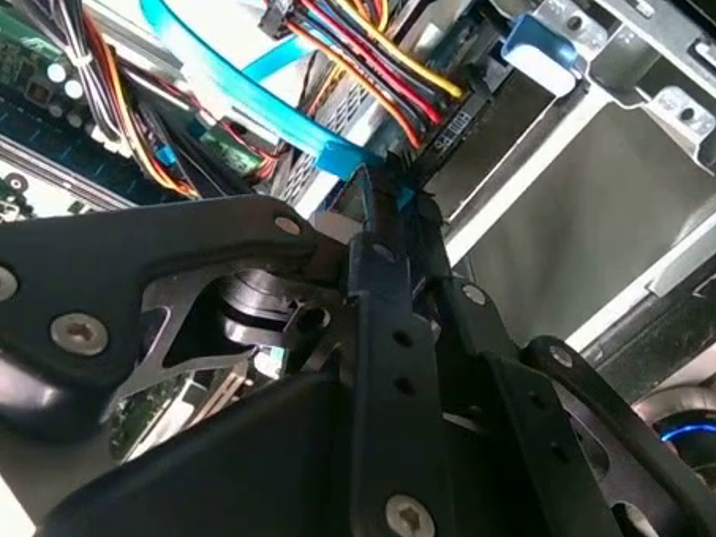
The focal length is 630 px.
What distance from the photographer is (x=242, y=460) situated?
0.070m

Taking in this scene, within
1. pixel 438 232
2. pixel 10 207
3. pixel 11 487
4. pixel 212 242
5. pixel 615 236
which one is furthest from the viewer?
pixel 10 207

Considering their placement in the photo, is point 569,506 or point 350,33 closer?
point 569,506

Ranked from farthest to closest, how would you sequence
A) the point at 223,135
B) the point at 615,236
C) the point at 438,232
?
1. the point at 223,135
2. the point at 615,236
3. the point at 438,232

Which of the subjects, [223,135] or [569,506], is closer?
[569,506]

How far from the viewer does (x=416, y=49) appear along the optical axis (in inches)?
5.68

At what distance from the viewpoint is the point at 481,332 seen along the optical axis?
0.116 meters

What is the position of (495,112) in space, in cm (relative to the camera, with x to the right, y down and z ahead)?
(3.3, -3.7, 14.9)

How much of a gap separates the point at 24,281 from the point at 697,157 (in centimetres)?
14.5

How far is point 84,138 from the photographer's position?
0.934 ft

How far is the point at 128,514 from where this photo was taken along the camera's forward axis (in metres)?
0.059

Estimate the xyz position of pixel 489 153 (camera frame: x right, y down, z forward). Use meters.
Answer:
(0.032, -0.028, 0.155)

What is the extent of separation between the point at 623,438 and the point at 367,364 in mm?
51

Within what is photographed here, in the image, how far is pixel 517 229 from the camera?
10.58 inches

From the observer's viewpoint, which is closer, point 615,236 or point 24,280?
point 24,280

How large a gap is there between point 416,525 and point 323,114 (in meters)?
0.170

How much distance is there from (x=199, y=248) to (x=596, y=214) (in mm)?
169

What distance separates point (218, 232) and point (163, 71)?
0.220 meters

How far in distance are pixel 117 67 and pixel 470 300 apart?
0.583ft

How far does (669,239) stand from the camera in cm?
16.1

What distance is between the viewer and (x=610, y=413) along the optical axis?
0.360 ft

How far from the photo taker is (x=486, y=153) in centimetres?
15.5

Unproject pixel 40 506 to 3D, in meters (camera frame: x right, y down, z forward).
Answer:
(-0.032, 0.024, 0.063)
